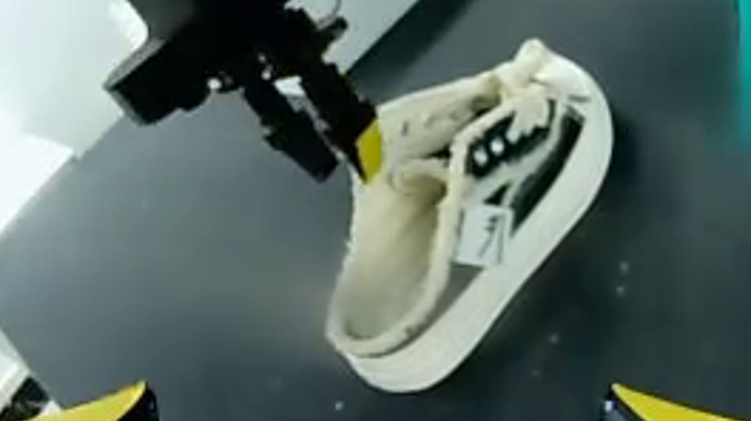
The shoe seen at column 490, row 155 narrower than 6.5 centimeters?
no
Give the horizontal direction the shoe seen at column 490, row 155 has to move in to be centred in the image.
left
